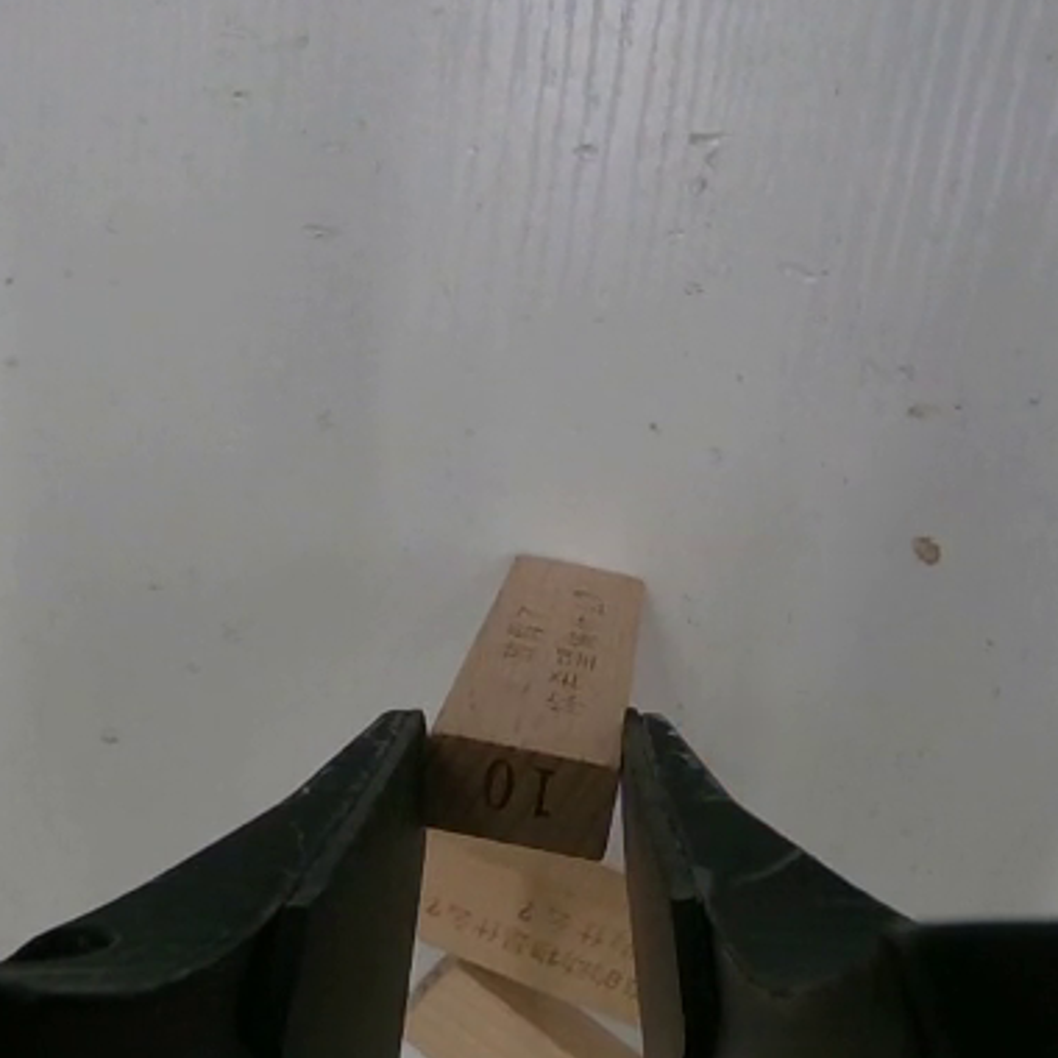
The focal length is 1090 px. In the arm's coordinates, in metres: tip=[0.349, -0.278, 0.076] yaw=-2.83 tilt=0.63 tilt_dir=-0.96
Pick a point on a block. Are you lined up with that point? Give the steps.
Block: at (527, 739)
Going straight down, the gripper lands at: (519, 735)
Offset right in the image ~ 0.003 m
Offset up in the image ~ 0.003 m
Image right, in the arm's axes = (cos(yaw), sin(yaw)) = (cos(-2.83), sin(-2.83)) = (-0.952, -0.307)
Image up, in the arm's axes = (-sin(yaw), cos(yaw)) = (0.307, -0.952)
Move = offset right * image right + offset up * image up = 0.003 * (-0.952, -0.307) + 0.003 * (0.307, -0.952) = (-0.002, -0.004) m
Goal = tip + move = (0.349, -0.278) + (-0.002, -0.004) = (0.347, -0.282) m
Distance to move = sqrt((-0.002)**2 + (-0.004)**2) = 0.004 m
Lined up (within 0.02 m)? 0.004 < 0.02, so yes
